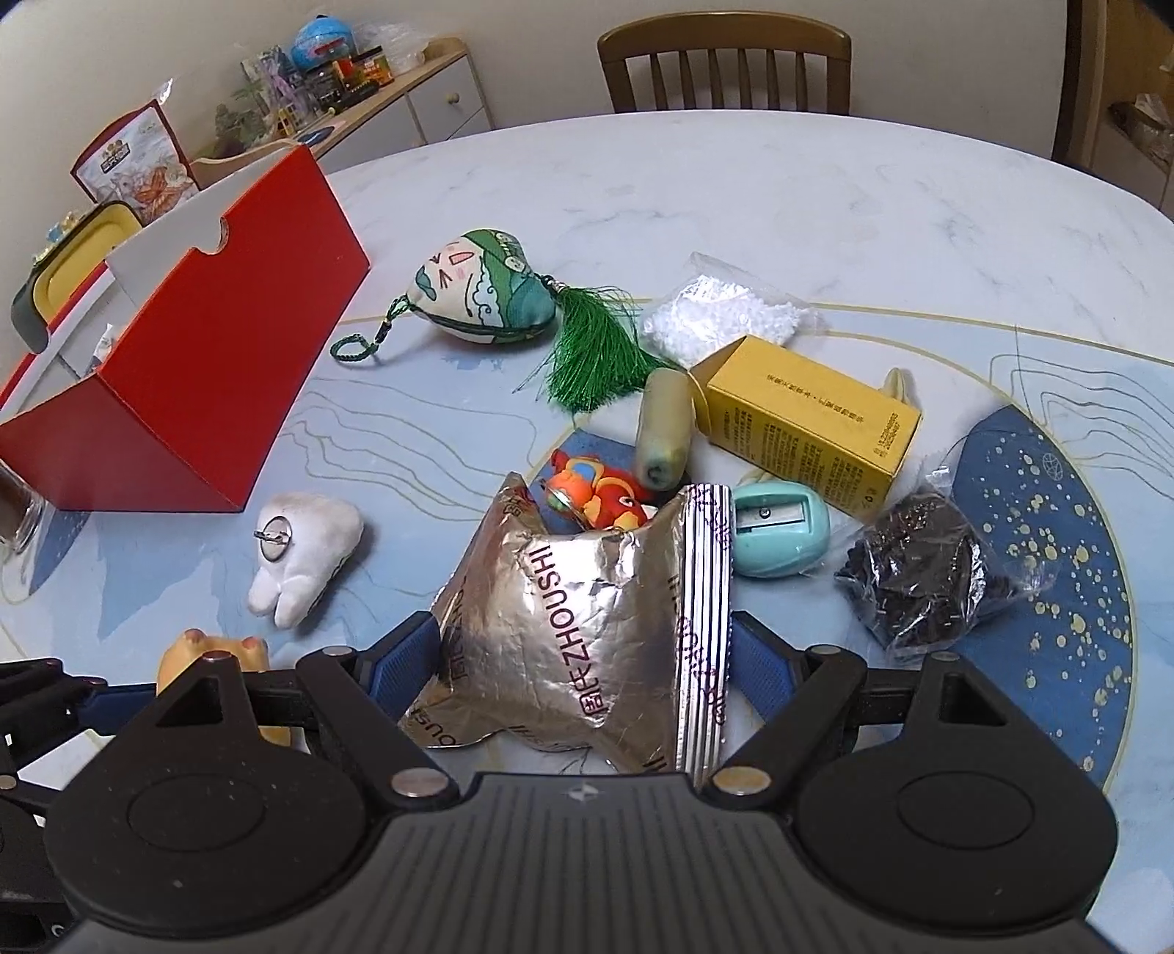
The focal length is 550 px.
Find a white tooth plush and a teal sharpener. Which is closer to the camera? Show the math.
White tooth plush: at (323, 525), depth ≈ 19.1 cm
Teal sharpener: at (780, 518), depth ≈ 15.9 cm
Depths: 15.9 < 19.1
Answer: teal sharpener
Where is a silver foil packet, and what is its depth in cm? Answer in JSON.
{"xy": [596, 637], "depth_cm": 12.4}
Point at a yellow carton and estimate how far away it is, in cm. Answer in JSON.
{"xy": [772, 405], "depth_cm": 16.7}
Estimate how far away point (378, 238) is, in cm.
37.3
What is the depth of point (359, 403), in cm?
26.1
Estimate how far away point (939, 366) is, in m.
0.20
